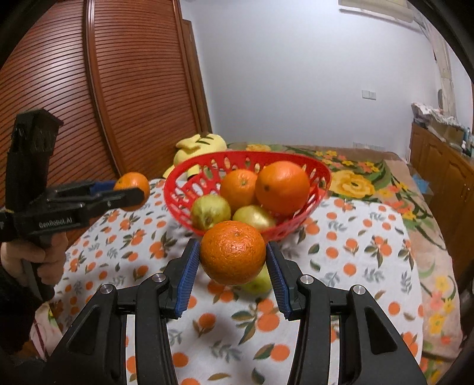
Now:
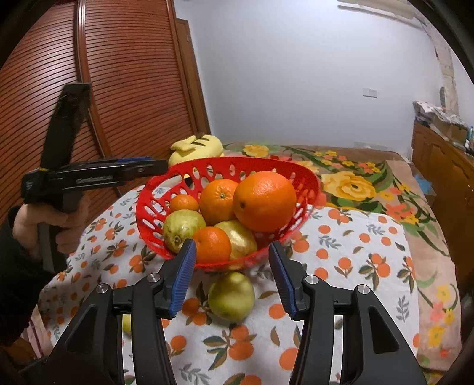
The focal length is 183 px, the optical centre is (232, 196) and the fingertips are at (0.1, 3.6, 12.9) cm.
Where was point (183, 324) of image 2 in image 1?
[210, 303]
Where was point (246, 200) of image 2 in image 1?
[269, 184]
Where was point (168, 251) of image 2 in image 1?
[199, 230]
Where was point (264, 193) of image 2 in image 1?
[285, 177]
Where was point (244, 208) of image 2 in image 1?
[268, 190]
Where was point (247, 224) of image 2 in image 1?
[269, 205]
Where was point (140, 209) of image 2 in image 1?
[167, 194]
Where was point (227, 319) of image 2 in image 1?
[255, 292]
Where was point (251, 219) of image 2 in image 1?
[274, 200]
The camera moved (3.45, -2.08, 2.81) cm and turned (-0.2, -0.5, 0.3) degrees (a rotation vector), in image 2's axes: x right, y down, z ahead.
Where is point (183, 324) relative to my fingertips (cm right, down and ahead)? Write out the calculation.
Match in image 1: (210, 303)
Lens distortion: too large to triangulate
Depth by eye ≈ 17.6 cm
Right of the camera ≈ -5.9 cm
Down from the camera ≈ 15.6 cm
Offset = (right, down, depth) - fingertips = (-5.9, 15.6, 17.6) - (0.1, 3.6, 12.9) = (-6.0, 12.0, 4.7) cm
Between the fingers? no
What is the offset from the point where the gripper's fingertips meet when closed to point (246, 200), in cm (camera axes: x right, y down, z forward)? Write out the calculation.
Match in image 1: (269, 184)
Lens distortion: small
With the camera's turn undone = (269, 184) rotated by (0.2, 0.5, -0.3) degrees = (271, 183)
Parallax in x = 271 - 246 = 25 px
Pixels from centre = 271 - 232 = 39 px
Depth = (focal length * move right - pixels from centre * move ahead) / parallax = (183 * 3.45 - 39 * 2.81) / 25 = (631.35 - 109.59) / 25 = 521.76 / 25 = 20.9 cm
Right of the camera = (x - centre x) * depth / focal length = (246 - 232) * 20.9 / 183 = 1.6 cm
Down from the camera = (y - centre y) * depth / focal length = (200 - 196) * 20.9 / 183 = 0.5 cm
Offset = (right, down, depth) - fingertips = (1.6, 0.5, 20.9) - (0.1, 3.6, 12.9) = (1.5, -3.1, 8.0) cm
Between the fingers? no
